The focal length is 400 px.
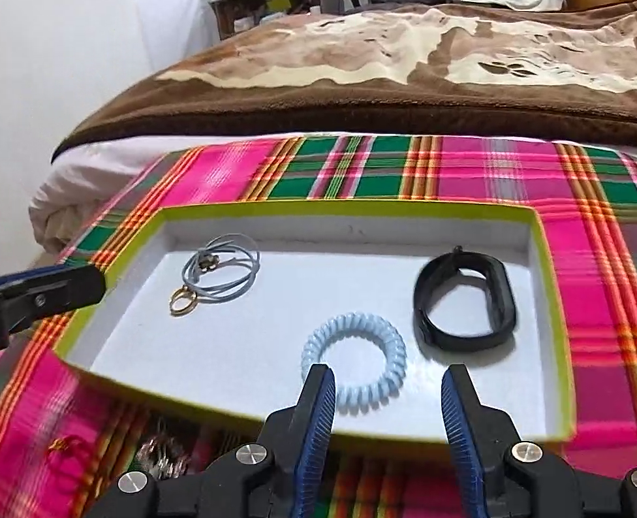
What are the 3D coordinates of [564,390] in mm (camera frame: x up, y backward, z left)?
(-53, -132, -97)

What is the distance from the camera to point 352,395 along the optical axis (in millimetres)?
178

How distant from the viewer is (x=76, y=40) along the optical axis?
4.152 feet

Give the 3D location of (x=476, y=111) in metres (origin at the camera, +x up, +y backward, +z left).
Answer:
(0.189, -0.453, -0.192)

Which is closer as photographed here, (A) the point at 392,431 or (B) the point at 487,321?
(A) the point at 392,431

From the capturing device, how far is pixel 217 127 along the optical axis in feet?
1.944

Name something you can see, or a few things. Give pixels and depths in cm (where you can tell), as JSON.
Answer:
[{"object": "big bed", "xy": [454, 87]}, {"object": "plaid cloth", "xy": [635, 296], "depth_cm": 18.5}]

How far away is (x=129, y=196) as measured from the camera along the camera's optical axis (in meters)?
0.411

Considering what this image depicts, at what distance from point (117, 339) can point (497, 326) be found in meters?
0.236

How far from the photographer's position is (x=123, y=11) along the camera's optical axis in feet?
4.793

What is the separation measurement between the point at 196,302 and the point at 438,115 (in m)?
0.377

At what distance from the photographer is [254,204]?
0.278 meters

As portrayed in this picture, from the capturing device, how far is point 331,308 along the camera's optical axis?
0.755 feet

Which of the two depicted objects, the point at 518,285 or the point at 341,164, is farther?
the point at 341,164

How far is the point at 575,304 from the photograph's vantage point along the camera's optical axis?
0.637ft

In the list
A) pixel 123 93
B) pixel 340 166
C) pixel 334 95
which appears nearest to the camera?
pixel 340 166

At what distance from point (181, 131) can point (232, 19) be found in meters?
2.071

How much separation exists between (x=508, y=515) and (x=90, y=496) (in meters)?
0.209
